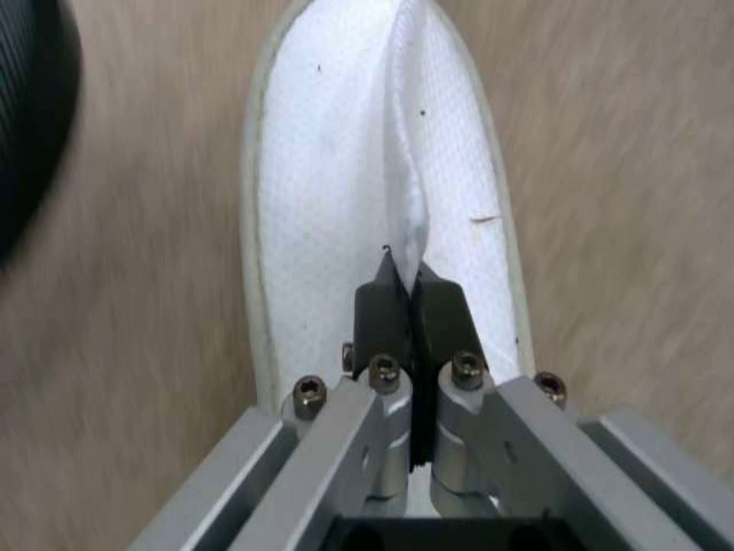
Depth to the point at (699, 98), please. Answer in centimeters. No need to be exact. Answer in a sentence.
It's about 26 centimetres away.
How far away does the point at (73, 355) sit from the point where this was shot? Answer in centimeters. No need to be exact. Tell me briefly.
Looks like 21 centimetres.
what is distance of the point at (613, 400) to the camera
Answer in centimeters. No need to be exact. Tell me briefly.
Around 19 centimetres.
